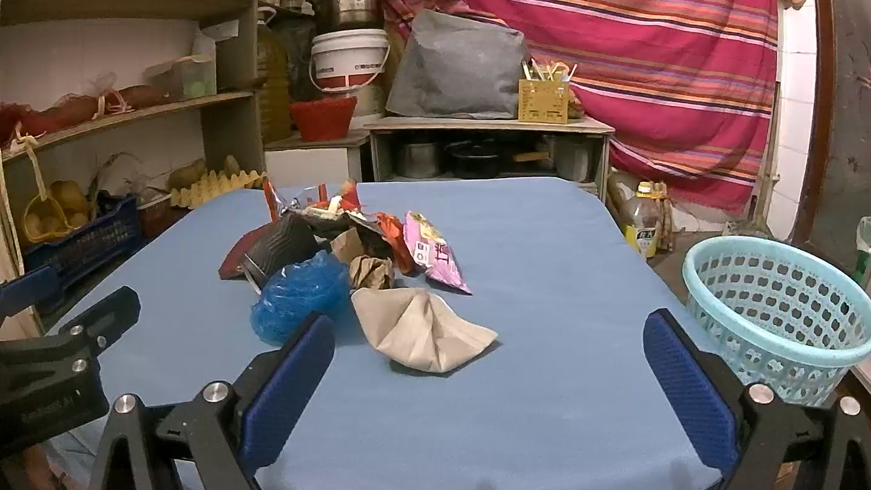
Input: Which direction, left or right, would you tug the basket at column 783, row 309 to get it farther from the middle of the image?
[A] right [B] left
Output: A
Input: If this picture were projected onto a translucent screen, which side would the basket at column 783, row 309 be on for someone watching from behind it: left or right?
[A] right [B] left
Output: B
